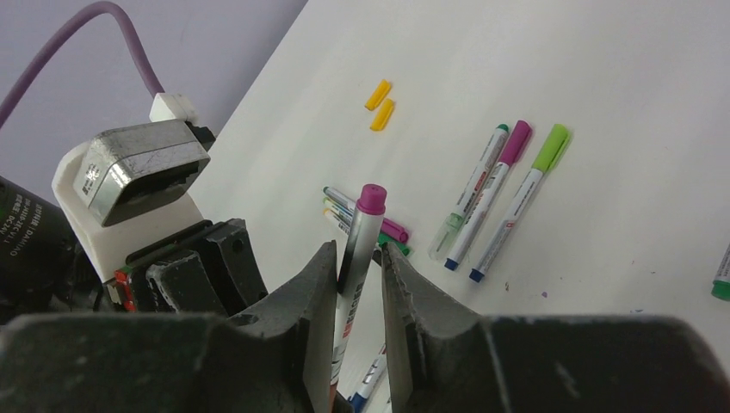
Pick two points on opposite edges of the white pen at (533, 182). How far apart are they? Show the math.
Real size ≈ 13.8 cm
Edges: (477, 282), (564, 128)
Size in the image = √((564 − 477)² + (282 − 128)²) = 177 px
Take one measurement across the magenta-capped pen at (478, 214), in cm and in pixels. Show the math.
Real size ≈ 13.9 cm
Edges: (450, 269), (527, 123)
Size in the image = √((527 − 450)² + (269 − 123)²) = 165 px
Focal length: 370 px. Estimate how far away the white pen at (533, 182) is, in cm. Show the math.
Depth = focal length × real size ÷ size in the image = 370 × 13.8 ÷ 177 = 28.8 cm
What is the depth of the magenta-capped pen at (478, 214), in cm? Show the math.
Depth = focal length × real size ÷ size in the image = 370 × 13.9 ÷ 165 = 31.2 cm
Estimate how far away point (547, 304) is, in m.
0.250
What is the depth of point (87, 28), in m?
0.599
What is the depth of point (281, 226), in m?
0.475
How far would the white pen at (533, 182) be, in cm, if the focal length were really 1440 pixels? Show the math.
Depth = focal length × real size ÷ size in the image = 1440 × 13.8 ÷ 177 = 112.3 cm
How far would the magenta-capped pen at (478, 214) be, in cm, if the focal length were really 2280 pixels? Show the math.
Depth = focal length × real size ÷ size in the image = 2280 × 13.9 ÷ 165 = 192.1 cm
